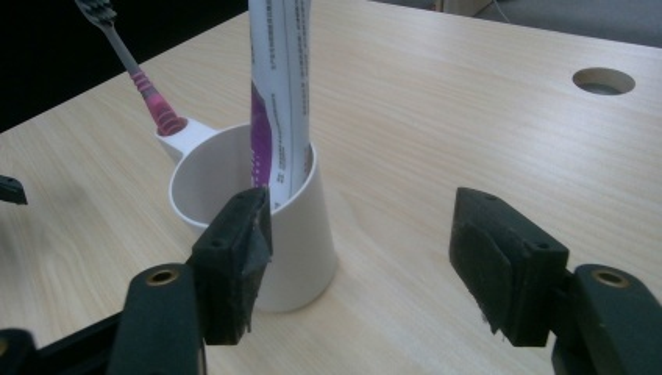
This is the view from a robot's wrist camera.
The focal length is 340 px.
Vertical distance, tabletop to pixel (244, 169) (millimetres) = 71
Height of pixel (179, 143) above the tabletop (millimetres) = 98
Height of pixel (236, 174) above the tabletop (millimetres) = 70
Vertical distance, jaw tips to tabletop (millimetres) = 121
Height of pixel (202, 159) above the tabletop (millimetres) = 90
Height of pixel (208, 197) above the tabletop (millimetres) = 71
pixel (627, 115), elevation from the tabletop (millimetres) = 0
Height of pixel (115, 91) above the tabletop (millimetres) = 0
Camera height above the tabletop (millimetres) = 209
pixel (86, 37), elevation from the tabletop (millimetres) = 39
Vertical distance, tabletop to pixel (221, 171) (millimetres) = 77
